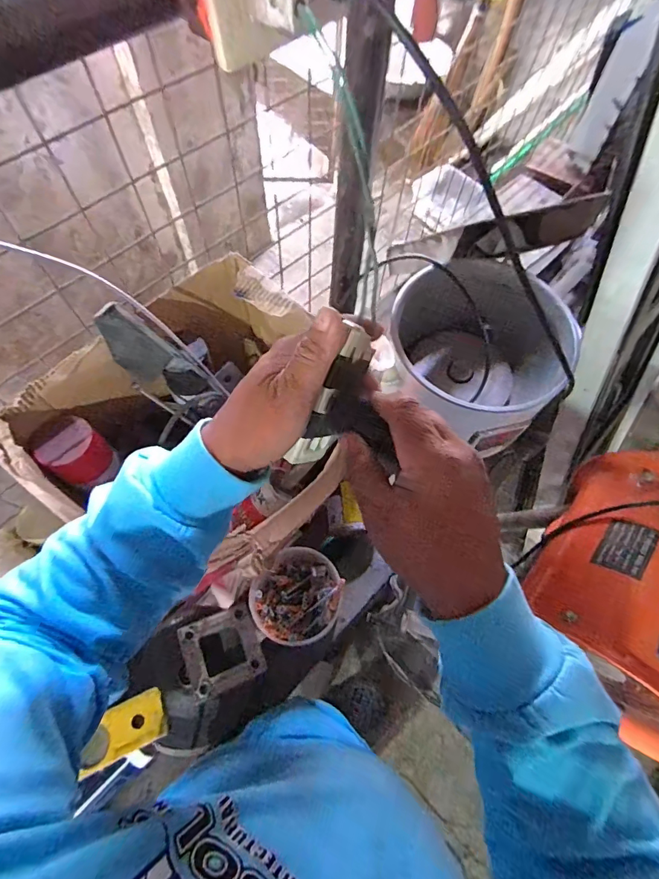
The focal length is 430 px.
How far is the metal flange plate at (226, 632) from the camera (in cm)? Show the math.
Edges: (183, 670), (261, 637)
Physical span ≈ 10.9 cm
Apparent span = sqrt((261 - 183)^2 + (670 - 637)^2) = 85 px
Depth = focal length * physical span / apparent span = 430 * 10.9 / 85 = 55.1 cm
